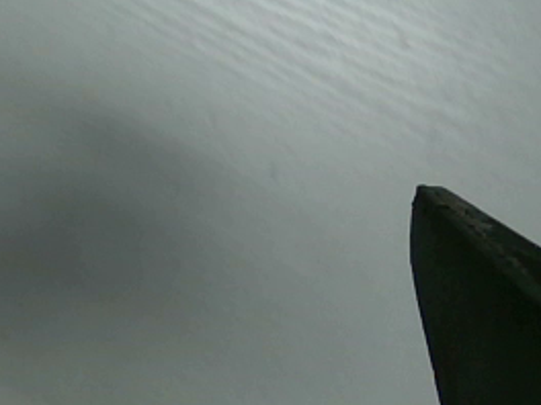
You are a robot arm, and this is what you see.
**Question:** So how far is the surface at (412,70) from the surface at (521,140)? Tell me briefly.
**Answer:** Roughly 5.3 cm in a straight line.

**Question:** Could you tell me how far apart the surface at (357,201) and the surface at (306,119) really are? Tell me briefly.
**Answer:** Roughly 3.9 cm in a straight line.

**Question:** how far between the surface at (429,56) and the surface at (283,207)
Tell me briefly.
**Answer:** 8.3 cm

**Question:** In this picture, how far from the camera is the surface at (306,119)? Tell me briefly.
**Answer:** It's about 31.8 cm away.

**Question:** What depth would a depth sensor at the camera report for the surface at (283,207)? Tell me briefly.
**Answer:** It's about 32.3 cm away.

